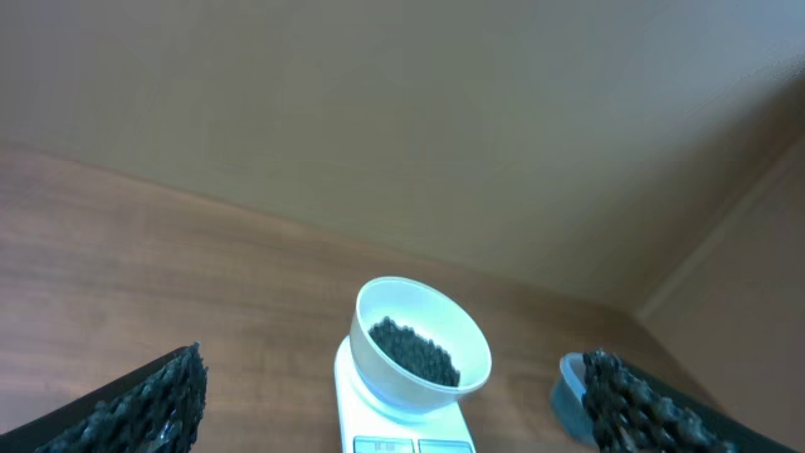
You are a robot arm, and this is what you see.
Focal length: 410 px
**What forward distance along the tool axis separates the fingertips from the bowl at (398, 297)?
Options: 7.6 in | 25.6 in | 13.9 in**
13.9 in

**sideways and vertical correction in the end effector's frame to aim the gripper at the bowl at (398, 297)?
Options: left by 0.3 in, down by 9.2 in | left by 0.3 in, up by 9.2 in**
left by 0.3 in, down by 9.2 in

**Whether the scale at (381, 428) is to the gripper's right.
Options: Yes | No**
No

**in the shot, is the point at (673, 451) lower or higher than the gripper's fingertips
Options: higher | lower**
lower

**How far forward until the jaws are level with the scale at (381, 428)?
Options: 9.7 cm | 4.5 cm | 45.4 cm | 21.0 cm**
21.0 cm

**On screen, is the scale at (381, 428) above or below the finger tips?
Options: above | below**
below

